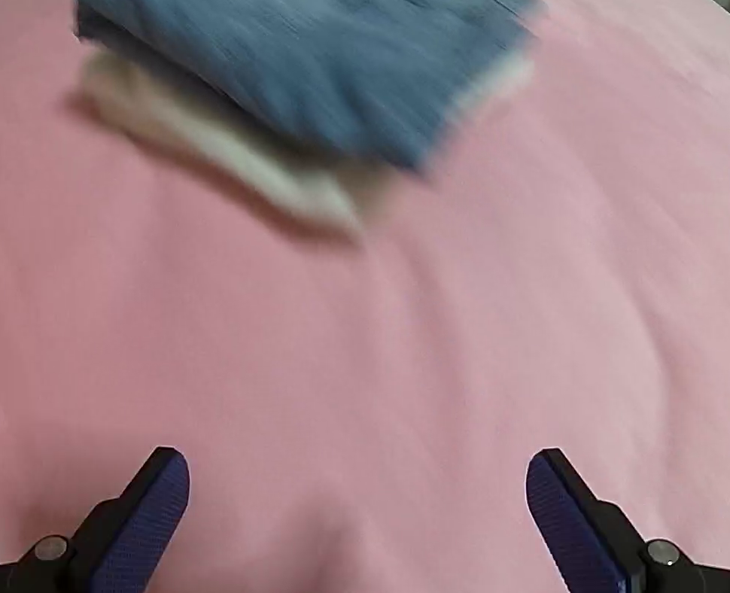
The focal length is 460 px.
| nearer to lens (the point at (496,466) / the point at (460,190)) | the point at (496,466) |
| the point at (712,329) observed depth | 304 mm |
| estimated depth of the point at (200,176) | 290 mm |
| distance from the point at (290,4) to the point at (476,18) | 134 mm |
